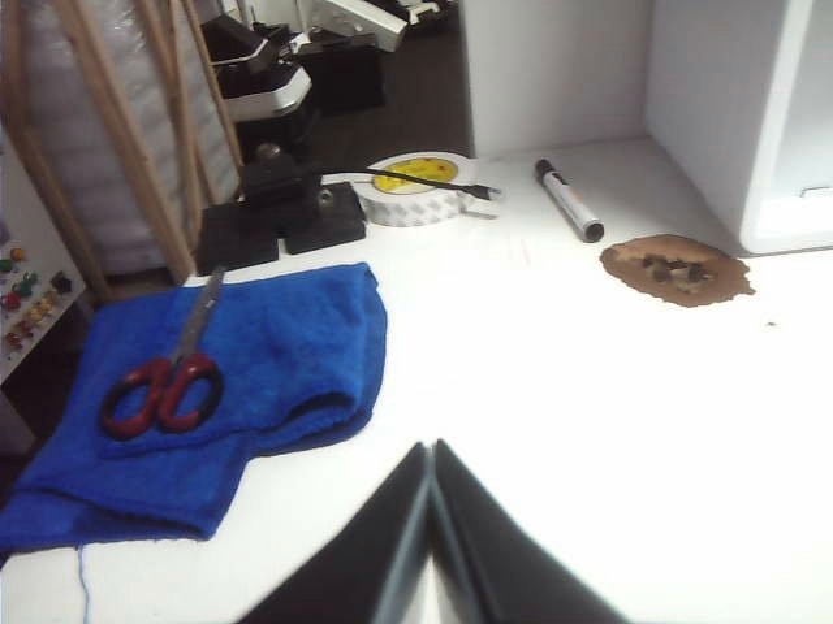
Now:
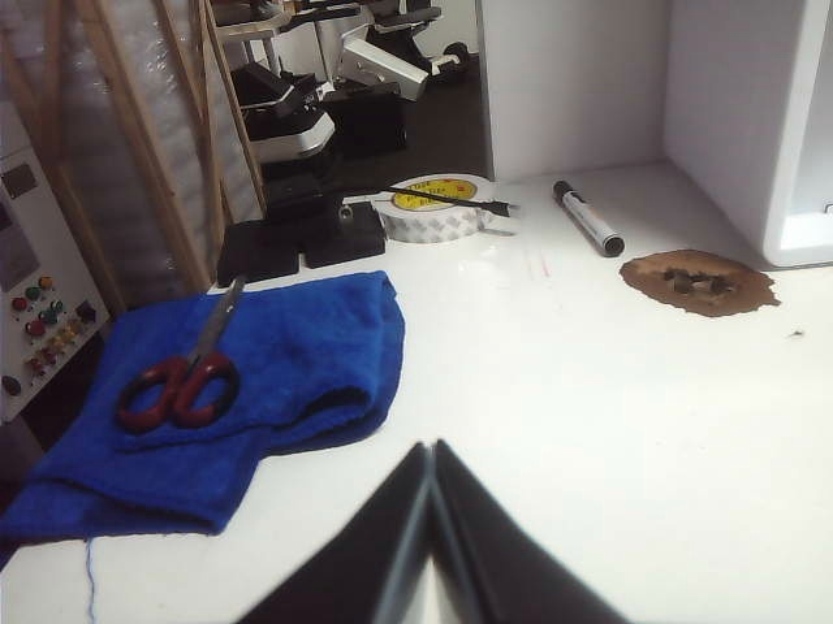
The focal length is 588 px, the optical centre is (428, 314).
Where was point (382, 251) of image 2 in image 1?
[362, 236]
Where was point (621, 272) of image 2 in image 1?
[601, 259]
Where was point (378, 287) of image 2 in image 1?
[360, 281]
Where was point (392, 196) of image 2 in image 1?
[372, 178]
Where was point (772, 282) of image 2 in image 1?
[747, 270]
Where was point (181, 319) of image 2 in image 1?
[161, 314]
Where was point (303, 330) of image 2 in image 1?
[286, 328]
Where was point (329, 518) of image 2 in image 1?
[318, 521]
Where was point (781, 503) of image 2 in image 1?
[752, 500]
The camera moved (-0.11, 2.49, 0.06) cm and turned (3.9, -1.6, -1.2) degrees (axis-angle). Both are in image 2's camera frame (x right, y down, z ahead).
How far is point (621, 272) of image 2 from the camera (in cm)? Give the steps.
Match in image 1: (601, 259)
Lens distortion: small
With the camera's turn undone = (601, 259) rotated by (-3.9, 1.6, 1.2) degrees = (619, 303)
Parallax in y = 303 − 272 = 31 px
Pixels from centre = 303 − 314 = -11 px
Depth = (focal length × move down − pixels from centre × move ahead) / parallax = (588 × 2.49 − (-11) × 0.06) / 31 = (1464.12 − (-0.66)) / 31 = 1464.78 / 31 = 47.3 cm
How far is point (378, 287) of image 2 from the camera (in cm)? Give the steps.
Match in image 1: (360, 281)
Lens distortion: small
With the camera's turn undone = (360, 281) rotated by (-3.9, 1.6, 1.2) degrees = (377, 320)
Parallax in y = 320 − 287 = 33 px
Pixels from centre = 320 − 314 = 6 px
Depth = (focal length × move down − pixels from centre × move ahead) / parallax = (588 × 2.49 − 6 × 0.06) / 33 = (1464.12 − 0.36) / 33 = 1463.76 / 33 = 44.4 cm
